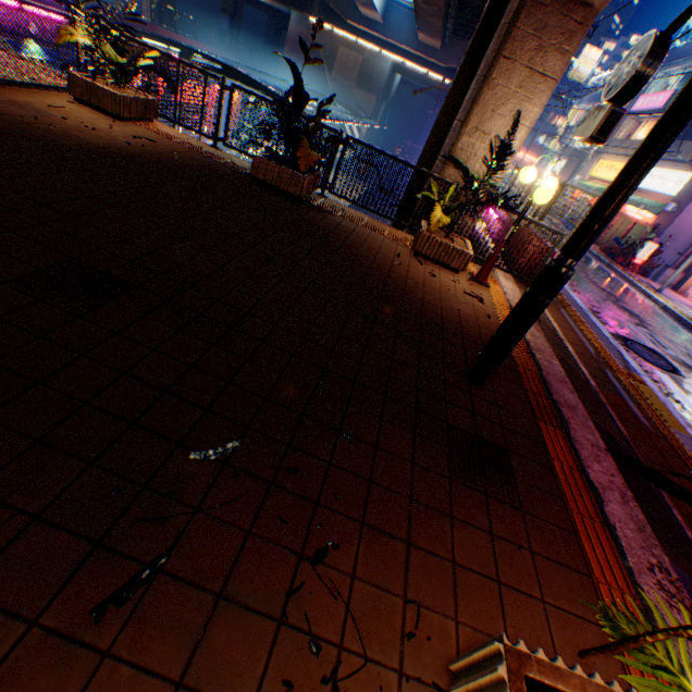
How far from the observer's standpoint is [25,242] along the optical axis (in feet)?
9.47

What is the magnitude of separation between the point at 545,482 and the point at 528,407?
3.29 ft

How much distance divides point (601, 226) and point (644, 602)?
261 centimetres

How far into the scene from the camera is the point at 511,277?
7735 mm

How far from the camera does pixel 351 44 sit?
129ft

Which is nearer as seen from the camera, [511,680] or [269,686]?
[511,680]

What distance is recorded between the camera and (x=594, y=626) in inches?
80.1

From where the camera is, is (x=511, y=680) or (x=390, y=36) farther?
(x=390, y=36)

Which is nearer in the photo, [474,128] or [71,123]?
[71,123]

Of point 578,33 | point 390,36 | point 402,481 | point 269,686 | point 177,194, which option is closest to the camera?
point 269,686

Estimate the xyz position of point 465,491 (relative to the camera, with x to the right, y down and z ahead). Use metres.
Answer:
(0.85, 1.04, 2.48)

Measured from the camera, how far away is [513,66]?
6482 mm

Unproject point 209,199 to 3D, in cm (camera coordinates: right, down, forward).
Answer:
(-199, -213, 507)

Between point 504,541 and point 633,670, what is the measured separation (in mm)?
821

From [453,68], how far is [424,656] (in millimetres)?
40709

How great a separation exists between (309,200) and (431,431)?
18.3ft

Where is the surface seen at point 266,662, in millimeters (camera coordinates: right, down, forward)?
(-323, 1276, 1409)

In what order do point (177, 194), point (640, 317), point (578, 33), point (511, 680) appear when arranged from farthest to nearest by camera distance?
point (640, 317), point (578, 33), point (177, 194), point (511, 680)

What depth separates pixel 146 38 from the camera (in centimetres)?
1814

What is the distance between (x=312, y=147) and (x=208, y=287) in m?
4.30

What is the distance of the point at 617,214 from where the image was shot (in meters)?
24.1

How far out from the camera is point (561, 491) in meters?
2.84

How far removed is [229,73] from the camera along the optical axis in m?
17.4
